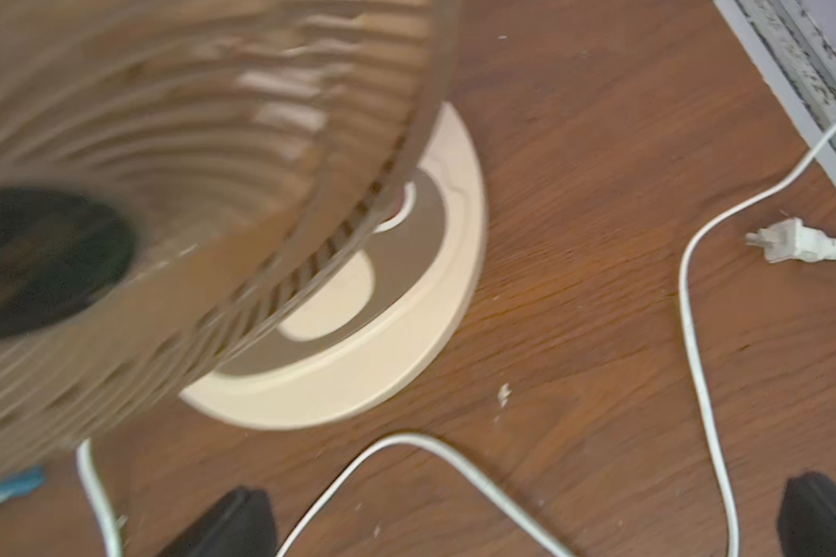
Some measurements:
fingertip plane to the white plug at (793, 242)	0.189 meters
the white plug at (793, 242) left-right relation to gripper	right
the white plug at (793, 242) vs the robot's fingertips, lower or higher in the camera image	higher
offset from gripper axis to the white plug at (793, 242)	right 0.158 meters, then down 0.057 meters
